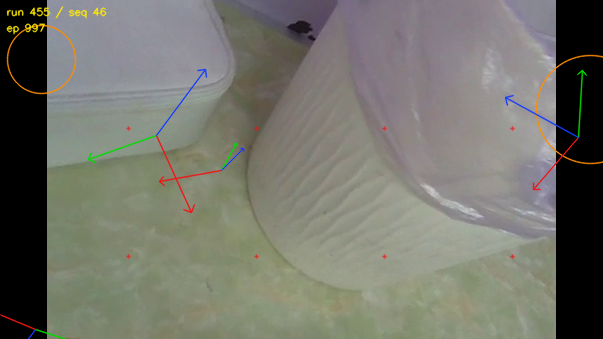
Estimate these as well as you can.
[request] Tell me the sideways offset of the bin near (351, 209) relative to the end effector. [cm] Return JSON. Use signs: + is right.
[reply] {"right_cm": 4.3}
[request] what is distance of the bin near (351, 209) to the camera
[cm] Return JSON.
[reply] {"estimate_cm": 31.5}
